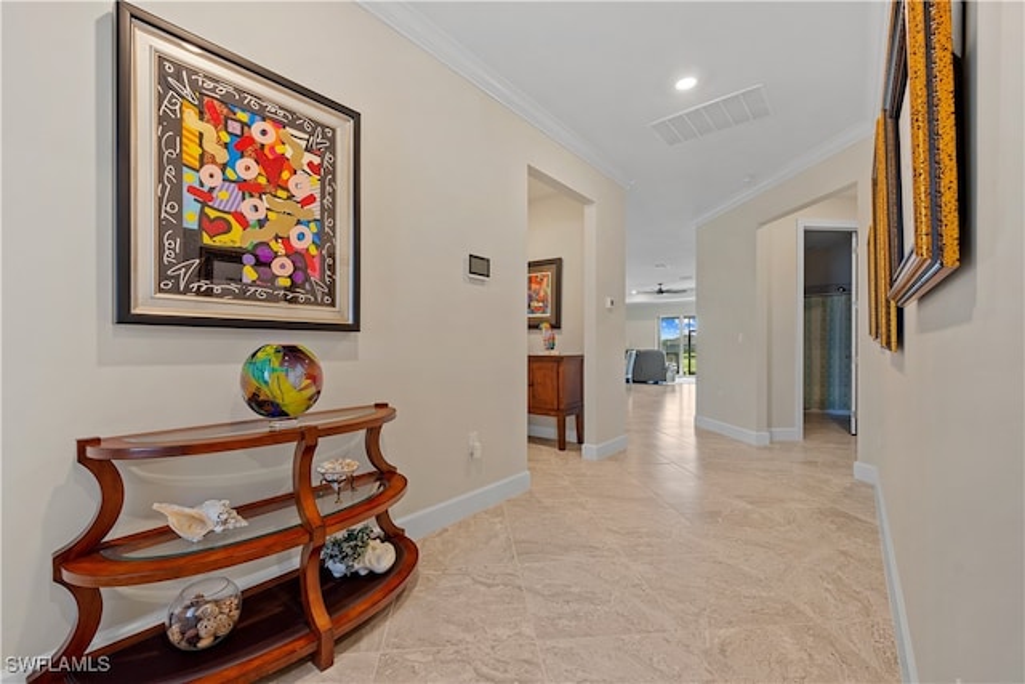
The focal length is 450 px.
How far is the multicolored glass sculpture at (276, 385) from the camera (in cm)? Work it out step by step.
Edge pixels: (240, 381), (323, 381)
Physical size: about 26.2 cm
Size in the image = 323 - 240 = 83 px
Depth = focal length * physical size / size in the image = 450 * 26.2 / 83 = 142.0 cm
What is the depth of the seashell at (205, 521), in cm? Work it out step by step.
Edge pixels: (152, 505), (246, 524)
Physical size: about 27.9 cm
Size in the image = sqrt((246 - 152)^2 + (524 - 505)^2) = 96 px
Depth = focal length * physical size / size in the image = 450 * 27.9 / 96 = 130.8 cm
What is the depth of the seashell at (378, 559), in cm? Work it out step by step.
Edge pixels: (357, 562), (395, 562)
Physical size: about 14.3 cm
Size in the image = 395 - 357 = 38 px
Depth = focal length * physical size / size in the image = 450 * 14.3 / 38 = 169.3 cm
